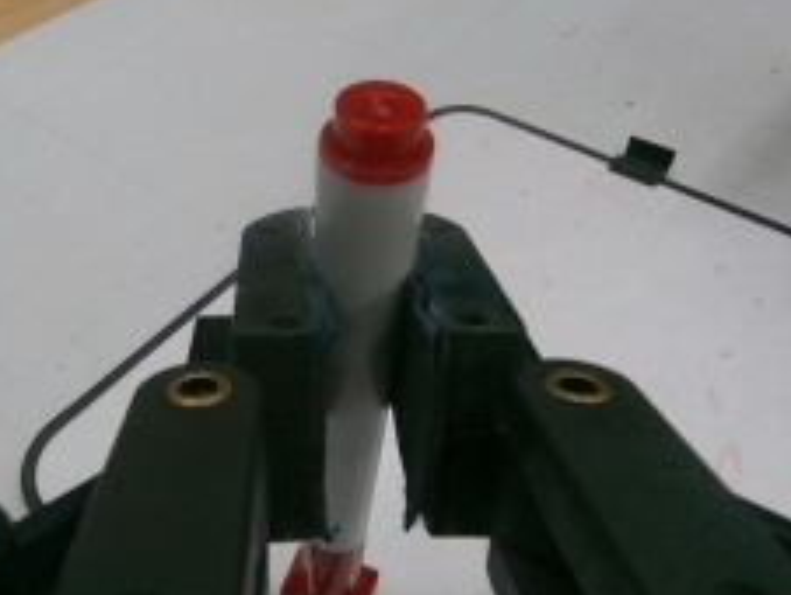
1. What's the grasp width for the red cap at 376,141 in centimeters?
1.2 cm
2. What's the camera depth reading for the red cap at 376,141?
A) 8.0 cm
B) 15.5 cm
A)
